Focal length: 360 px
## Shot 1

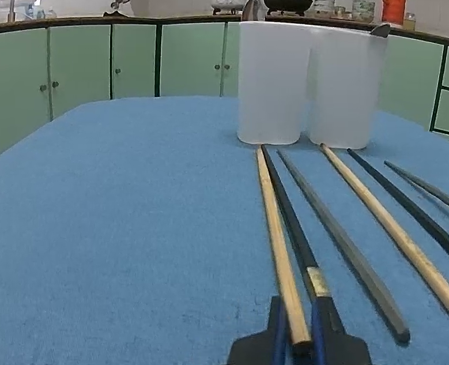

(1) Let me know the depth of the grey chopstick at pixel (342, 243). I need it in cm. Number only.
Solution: 17.2
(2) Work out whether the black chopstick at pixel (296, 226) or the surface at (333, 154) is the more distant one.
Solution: surface at (333, 154)
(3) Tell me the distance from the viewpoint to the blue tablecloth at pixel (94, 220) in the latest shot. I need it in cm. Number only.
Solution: 20.6
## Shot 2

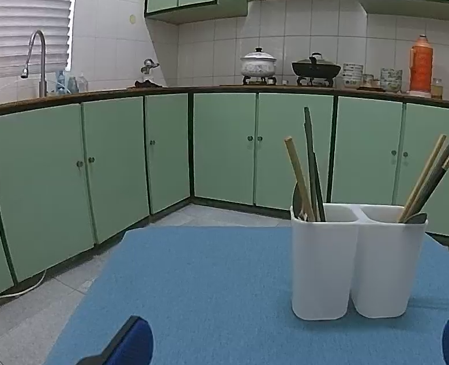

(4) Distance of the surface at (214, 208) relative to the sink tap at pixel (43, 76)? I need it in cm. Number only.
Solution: 138.0
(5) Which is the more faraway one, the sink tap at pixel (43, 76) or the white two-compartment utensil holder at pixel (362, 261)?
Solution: sink tap
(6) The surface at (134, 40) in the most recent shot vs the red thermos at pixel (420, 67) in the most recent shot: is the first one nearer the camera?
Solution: No.
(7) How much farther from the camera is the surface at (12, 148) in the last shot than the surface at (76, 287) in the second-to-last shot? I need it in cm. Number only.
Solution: 110.9
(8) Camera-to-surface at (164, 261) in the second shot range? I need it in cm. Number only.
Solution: 53.9
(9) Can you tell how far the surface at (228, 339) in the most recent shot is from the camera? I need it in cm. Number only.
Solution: 35.4
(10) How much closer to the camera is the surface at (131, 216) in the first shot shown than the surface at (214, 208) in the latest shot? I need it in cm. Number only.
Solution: 214.6
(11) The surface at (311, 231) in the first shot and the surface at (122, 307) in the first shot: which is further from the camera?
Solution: surface at (311, 231) in the first shot
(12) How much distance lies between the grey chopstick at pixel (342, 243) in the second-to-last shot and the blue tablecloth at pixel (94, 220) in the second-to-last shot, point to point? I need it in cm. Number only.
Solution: 14.4
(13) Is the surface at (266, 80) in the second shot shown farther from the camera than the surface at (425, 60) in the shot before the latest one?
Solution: Yes.
